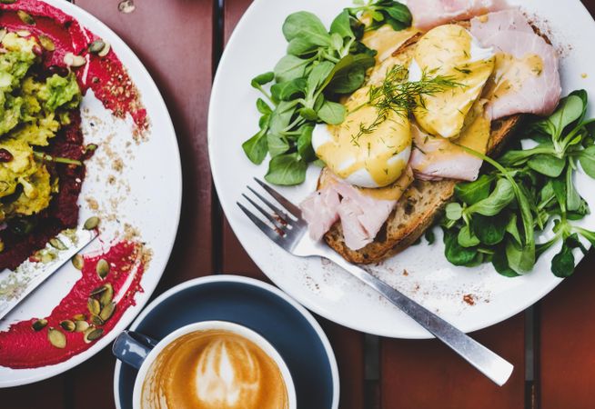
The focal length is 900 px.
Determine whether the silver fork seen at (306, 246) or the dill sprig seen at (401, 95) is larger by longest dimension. The silver fork.
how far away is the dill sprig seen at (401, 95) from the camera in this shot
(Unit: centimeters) About 53.3 cm.
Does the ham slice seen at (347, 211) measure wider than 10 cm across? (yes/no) No.
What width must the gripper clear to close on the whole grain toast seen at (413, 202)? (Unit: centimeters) About 7.5 cm.
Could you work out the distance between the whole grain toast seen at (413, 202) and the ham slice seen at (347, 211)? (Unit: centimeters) About 4.5 cm.
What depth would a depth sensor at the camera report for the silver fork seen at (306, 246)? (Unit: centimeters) About 56.7 cm.
